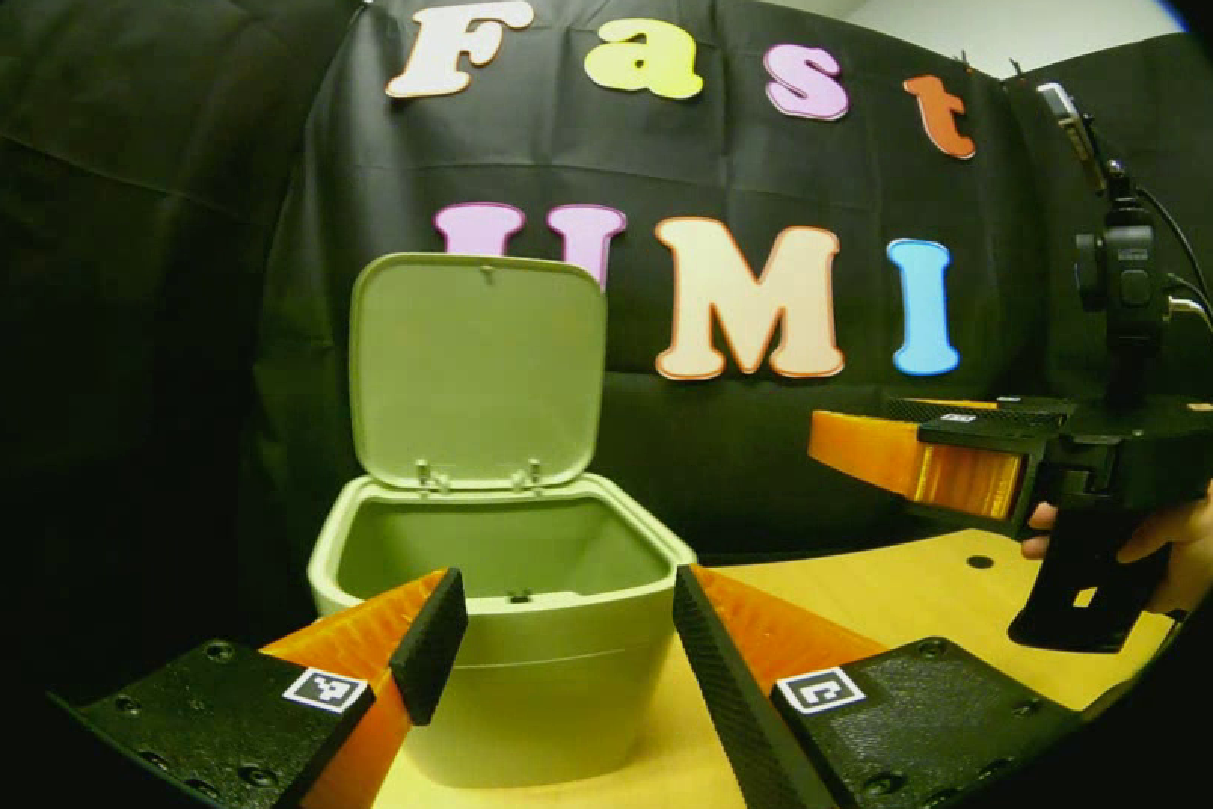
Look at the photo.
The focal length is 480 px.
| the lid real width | 8 inches |
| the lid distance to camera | 13 inches |
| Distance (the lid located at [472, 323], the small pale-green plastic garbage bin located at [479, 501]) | 6 inches |
